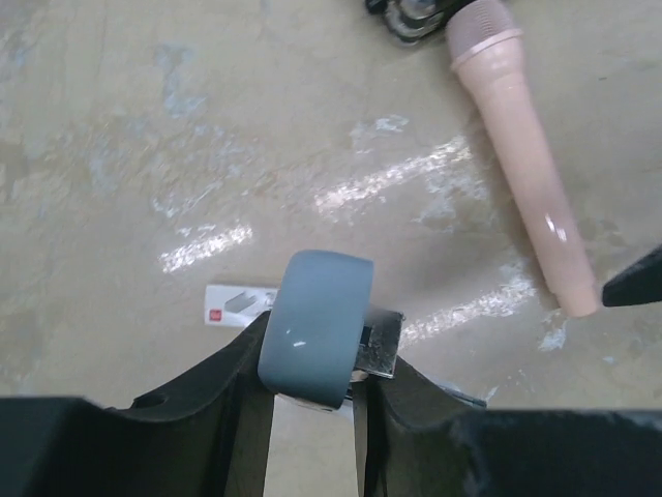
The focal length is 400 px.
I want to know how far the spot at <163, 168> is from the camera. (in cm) ~30.3cm
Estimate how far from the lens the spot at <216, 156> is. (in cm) ~30.4cm
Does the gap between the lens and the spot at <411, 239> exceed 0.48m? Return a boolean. false
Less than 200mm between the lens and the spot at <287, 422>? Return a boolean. false
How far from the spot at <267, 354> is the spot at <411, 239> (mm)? ~235mm
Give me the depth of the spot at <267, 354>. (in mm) ~89mm
